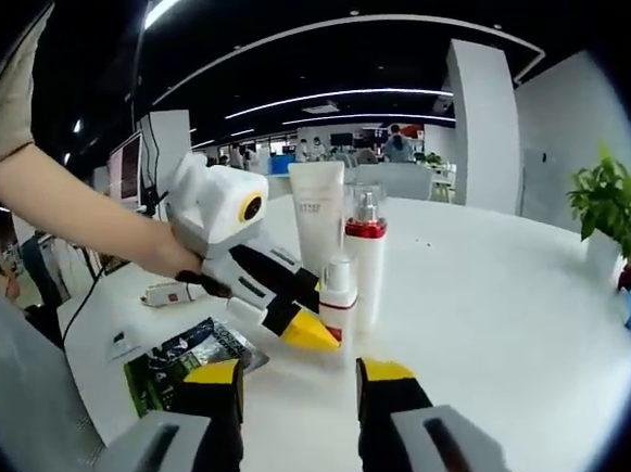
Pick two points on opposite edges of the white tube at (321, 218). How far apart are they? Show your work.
Physical size ≈ 4.9 cm
Opposite edges: (295, 218), (342, 218)
Apparent size = 342 − 295 = 47 px
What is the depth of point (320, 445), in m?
0.134
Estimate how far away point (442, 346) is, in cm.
20.7
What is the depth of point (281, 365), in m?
0.219
